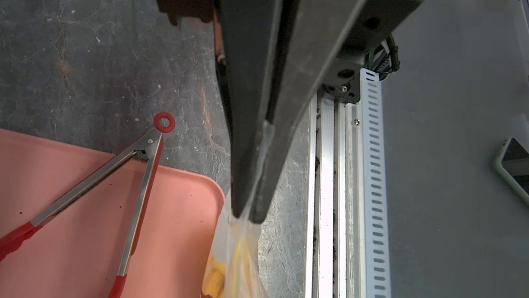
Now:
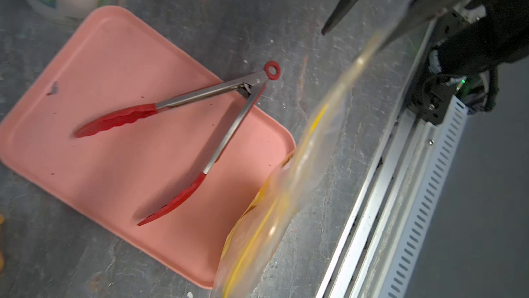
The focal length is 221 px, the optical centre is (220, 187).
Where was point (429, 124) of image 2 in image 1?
[349, 105]
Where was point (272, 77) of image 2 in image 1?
[166, 130]
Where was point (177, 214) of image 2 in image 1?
out of view
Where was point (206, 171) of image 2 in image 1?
[122, 272]
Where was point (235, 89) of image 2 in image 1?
[130, 158]
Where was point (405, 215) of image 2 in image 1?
[361, 207]
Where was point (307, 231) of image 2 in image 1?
[268, 274]
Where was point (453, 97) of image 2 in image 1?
[361, 69]
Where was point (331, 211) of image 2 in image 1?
[285, 238]
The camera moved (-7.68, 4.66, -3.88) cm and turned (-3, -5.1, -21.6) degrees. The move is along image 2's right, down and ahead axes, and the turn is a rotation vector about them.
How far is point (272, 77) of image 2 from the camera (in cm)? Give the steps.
In image 1: (166, 130)
Lens distortion: small, but non-square pixels can throw off triangulation
Depth ~ 28.5 cm
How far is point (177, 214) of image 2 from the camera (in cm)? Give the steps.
In image 1: out of view, so can't triangulate
Depth ~ 27.5 cm
